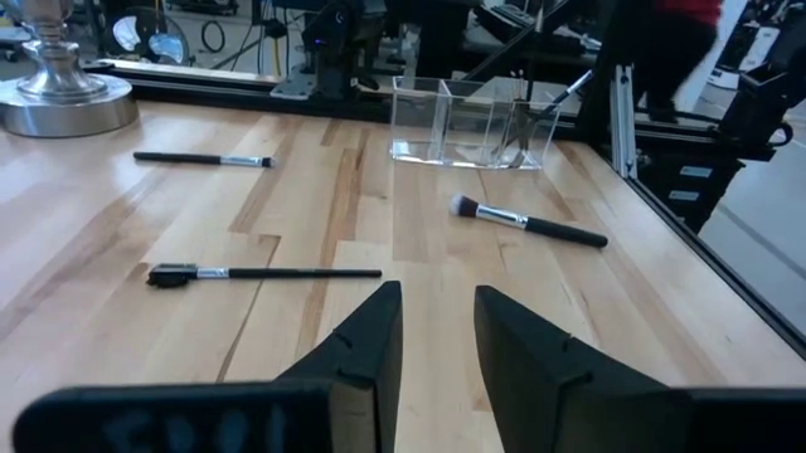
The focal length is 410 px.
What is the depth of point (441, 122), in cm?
46.0
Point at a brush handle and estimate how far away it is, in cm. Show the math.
Pixel: (542, 227)
Opposite edges: (526, 223), (605, 243)
Apparent size = sqrt((605 - 526)**2 + (243 - 223)**2) = 81 px
Physical size ~ 7.2 cm
Depth = focal length * physical size / apparent size = 410 * 7.2 / 81 = 36.4 cm
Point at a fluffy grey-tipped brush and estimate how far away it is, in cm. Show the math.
Pixel: (466, 208)
Opposite edges: (450, 202), (607, 241)
Apparent size = sqrt((607 - 450)**2 + (241 - 202)**2) = 162 px
Physical size ~ 14.4 cm
Depth = focal length * physical size / apparent size = 410 * 14.4 / 162 = 36.4 cm
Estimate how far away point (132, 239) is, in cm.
29.5
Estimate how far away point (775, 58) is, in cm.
55.2
